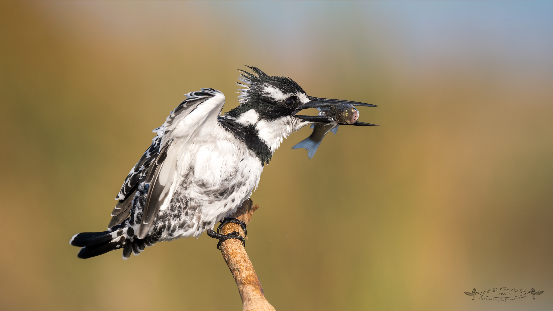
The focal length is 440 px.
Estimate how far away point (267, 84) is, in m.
0.334
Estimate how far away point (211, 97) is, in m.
0.267
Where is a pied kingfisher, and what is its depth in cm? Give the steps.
Pixel: (204, 164)
Edges: (78, 257), (300, 86)
Span in pixels = sqrt((300 - 78)**2 + (257 - 86)**2) = 280 px
Actual span ~ 19.5 cm
Depth = focal length * actual span / span in pixels = 440 * 19.5 / 280 = 30.6 cm
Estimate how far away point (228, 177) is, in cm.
30.9
